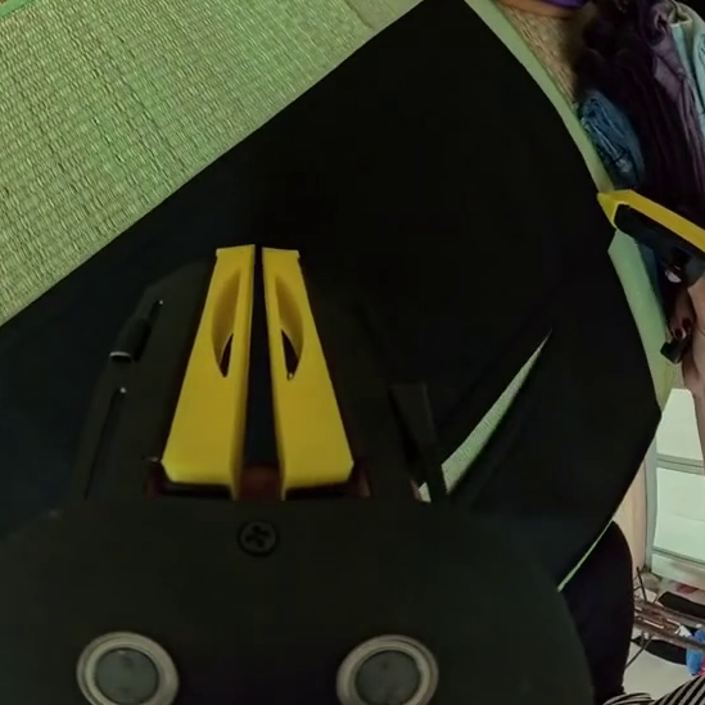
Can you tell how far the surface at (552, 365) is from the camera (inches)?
About 12.6 inches from the camera.
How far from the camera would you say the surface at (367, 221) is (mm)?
It's roughly 225 millimetres from the lens.
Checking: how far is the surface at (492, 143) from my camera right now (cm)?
Looks like 27.1 centimetres.
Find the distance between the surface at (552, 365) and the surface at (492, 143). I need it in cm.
Straight line: 20.3 centimetres.
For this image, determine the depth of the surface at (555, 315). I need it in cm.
Maybe 31.6 centimetres.
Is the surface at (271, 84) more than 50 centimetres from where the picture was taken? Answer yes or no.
No.
